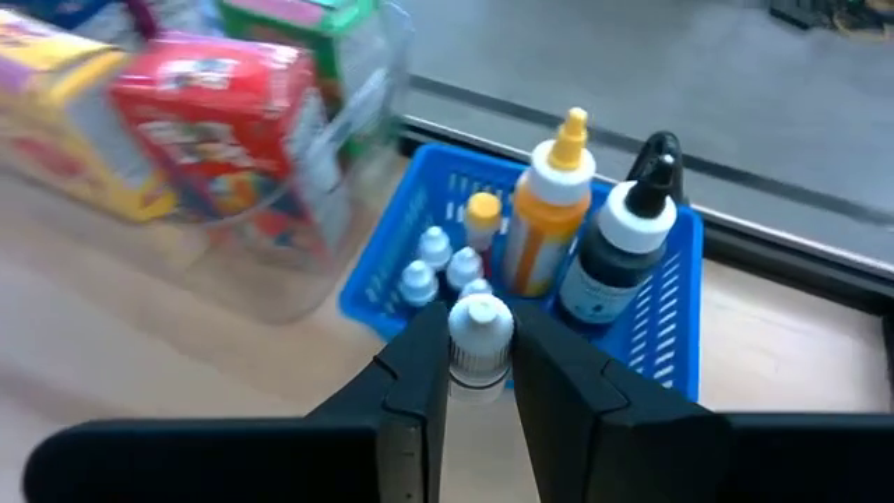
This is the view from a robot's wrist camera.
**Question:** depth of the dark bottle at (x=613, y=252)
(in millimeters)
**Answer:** 197 mm.

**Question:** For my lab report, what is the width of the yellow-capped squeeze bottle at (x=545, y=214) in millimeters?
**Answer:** 33 mm.

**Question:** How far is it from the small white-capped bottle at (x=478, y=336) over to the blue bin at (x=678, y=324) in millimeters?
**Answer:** 154 mm.

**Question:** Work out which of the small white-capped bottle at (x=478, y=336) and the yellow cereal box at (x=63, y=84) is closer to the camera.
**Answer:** The small white-capped bottle.

